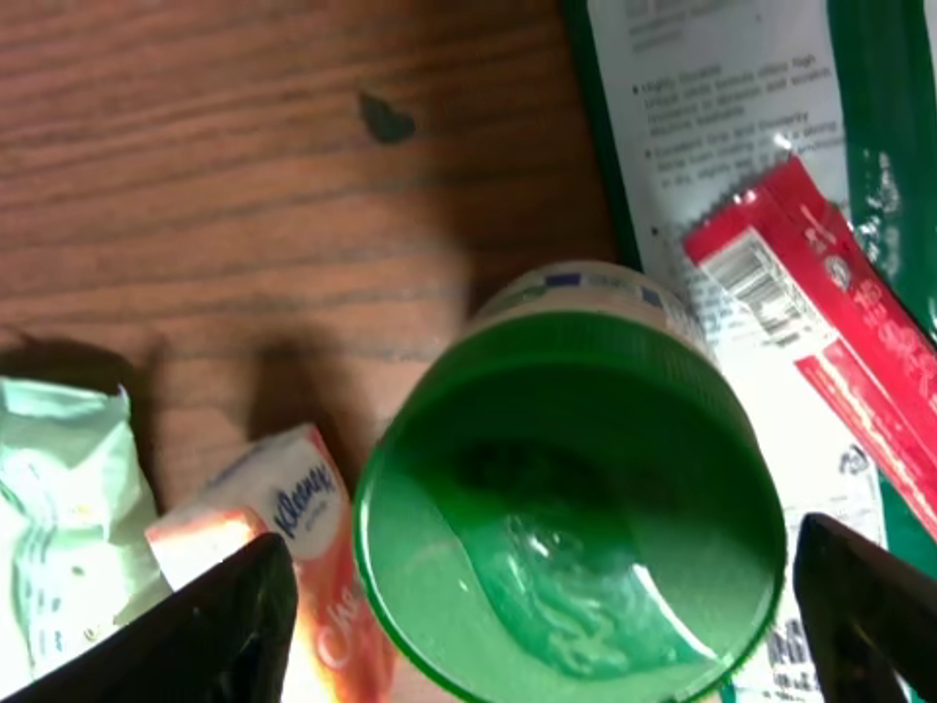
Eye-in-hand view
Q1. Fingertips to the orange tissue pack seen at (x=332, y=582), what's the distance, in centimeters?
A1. 8.1 cm

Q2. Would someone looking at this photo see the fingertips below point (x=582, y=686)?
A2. no

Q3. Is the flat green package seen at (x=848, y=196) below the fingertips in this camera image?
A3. no

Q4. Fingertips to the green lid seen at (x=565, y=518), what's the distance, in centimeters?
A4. 1.3 cm

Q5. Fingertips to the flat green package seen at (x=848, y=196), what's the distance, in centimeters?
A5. 11.4 cm

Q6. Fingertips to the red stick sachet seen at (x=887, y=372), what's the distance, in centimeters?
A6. 10.5 cm

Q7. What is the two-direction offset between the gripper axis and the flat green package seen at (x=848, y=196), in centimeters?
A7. 7.4 cm to the right; 4.2 cm up

